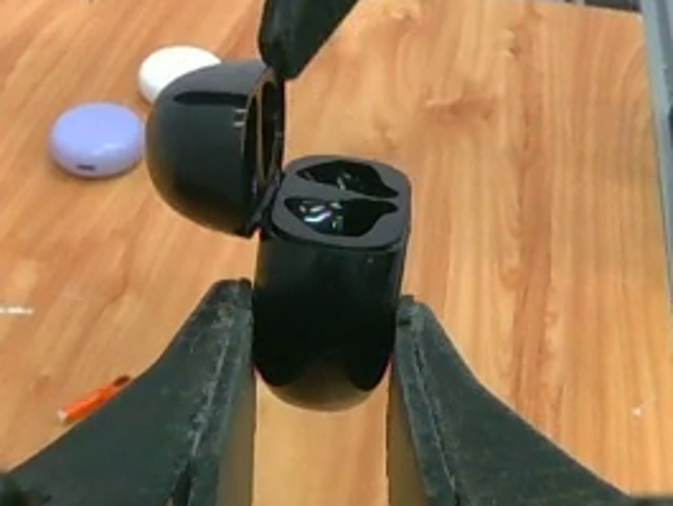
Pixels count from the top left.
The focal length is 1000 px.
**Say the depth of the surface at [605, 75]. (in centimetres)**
About 62.3 centimetres.

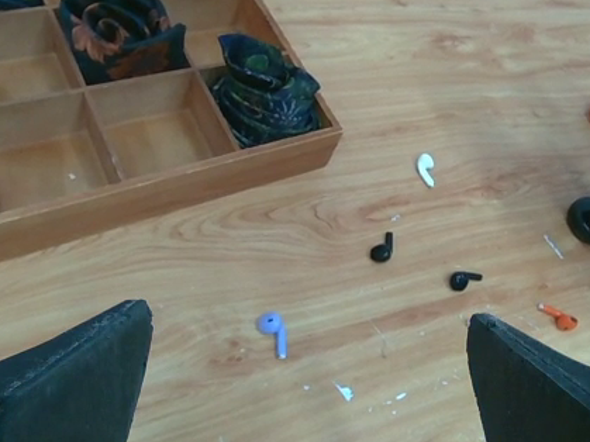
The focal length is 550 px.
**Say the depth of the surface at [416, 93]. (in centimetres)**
About 55.6 centimetres.

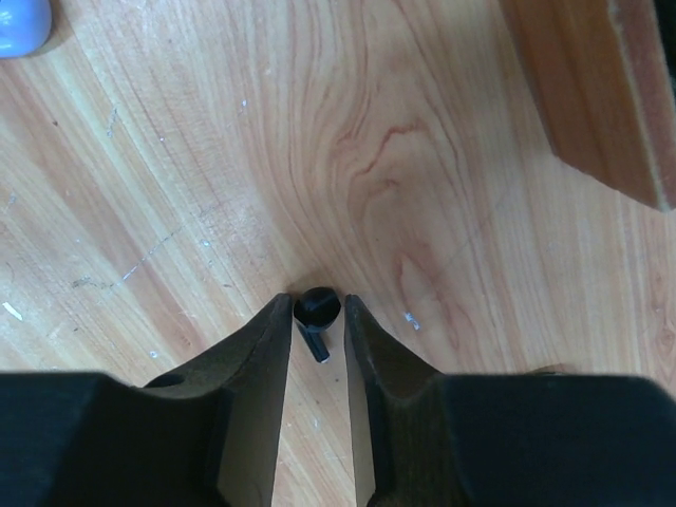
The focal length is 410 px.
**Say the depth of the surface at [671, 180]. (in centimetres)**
About 8.1 centimetres.

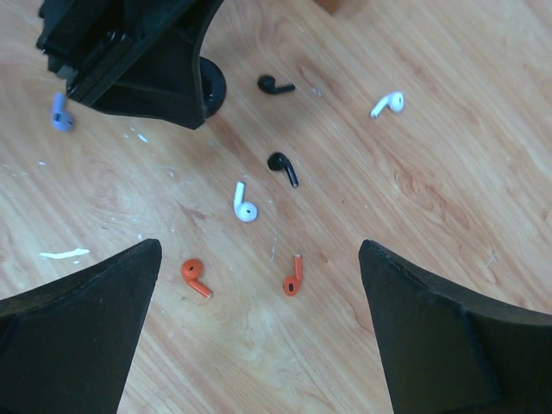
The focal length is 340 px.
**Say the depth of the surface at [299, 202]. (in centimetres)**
About 28.0 centimetres.

